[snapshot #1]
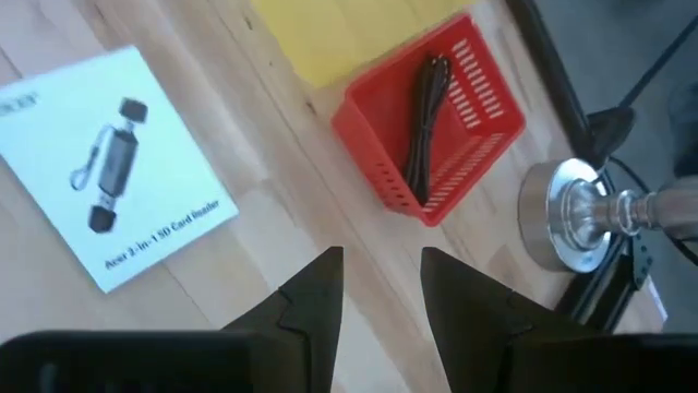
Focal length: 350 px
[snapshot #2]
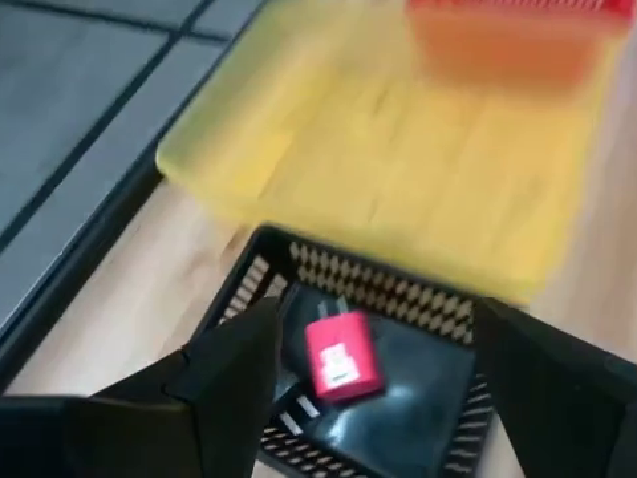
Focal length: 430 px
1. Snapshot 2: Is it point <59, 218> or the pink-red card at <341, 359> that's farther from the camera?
Point <59, 218>.
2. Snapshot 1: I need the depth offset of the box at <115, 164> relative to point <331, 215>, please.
-8.2 cm.
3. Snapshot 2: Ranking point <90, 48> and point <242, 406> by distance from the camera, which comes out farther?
Point <90, 48>.
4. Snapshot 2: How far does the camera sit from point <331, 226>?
30.2 cm.
